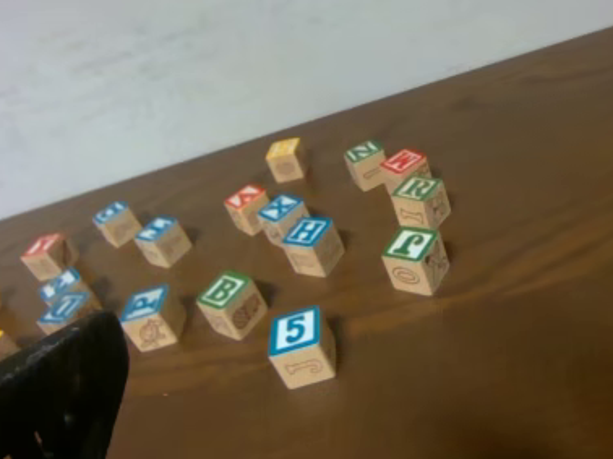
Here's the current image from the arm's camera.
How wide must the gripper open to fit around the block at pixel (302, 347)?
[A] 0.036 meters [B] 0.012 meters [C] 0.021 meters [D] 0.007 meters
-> [A]
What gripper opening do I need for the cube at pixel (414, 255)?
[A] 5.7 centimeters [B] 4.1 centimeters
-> [B]
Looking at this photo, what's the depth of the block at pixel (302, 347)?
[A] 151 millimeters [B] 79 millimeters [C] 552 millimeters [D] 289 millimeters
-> [D]
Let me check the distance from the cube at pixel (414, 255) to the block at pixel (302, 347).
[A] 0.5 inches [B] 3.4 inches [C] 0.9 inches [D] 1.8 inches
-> [B]
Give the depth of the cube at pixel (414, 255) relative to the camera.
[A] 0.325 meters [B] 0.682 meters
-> [A]
